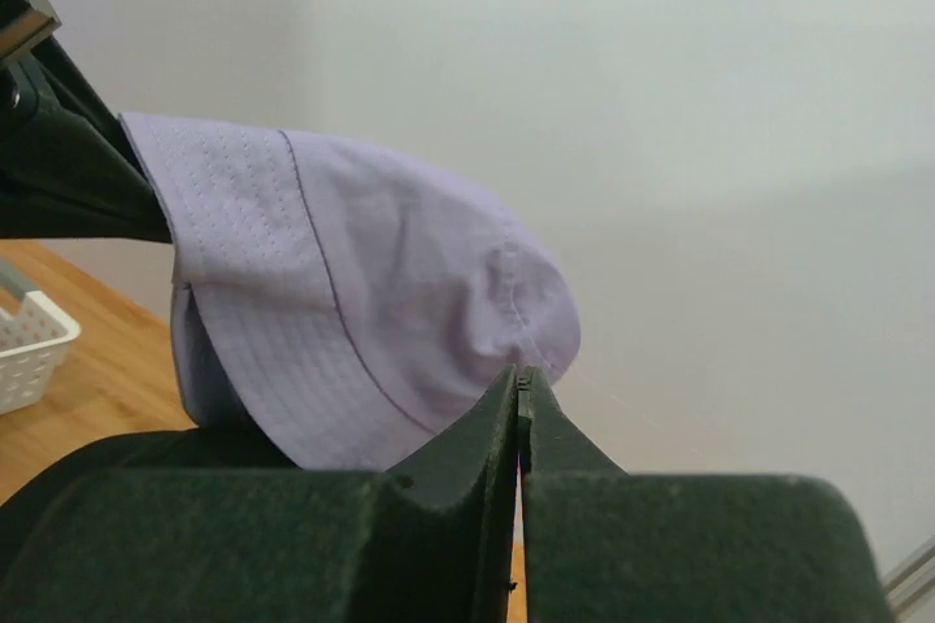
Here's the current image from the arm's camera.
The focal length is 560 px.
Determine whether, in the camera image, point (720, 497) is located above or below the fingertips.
In the camera image, point (720, 497) is below the fingertips.
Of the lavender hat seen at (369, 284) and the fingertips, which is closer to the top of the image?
The lavender hat seen at (369, 284) is closer to the top edge than the fingertips.
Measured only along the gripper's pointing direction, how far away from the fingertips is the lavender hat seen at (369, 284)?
Roughly 2.7in ahead of the tips.
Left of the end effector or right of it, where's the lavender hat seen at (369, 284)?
left
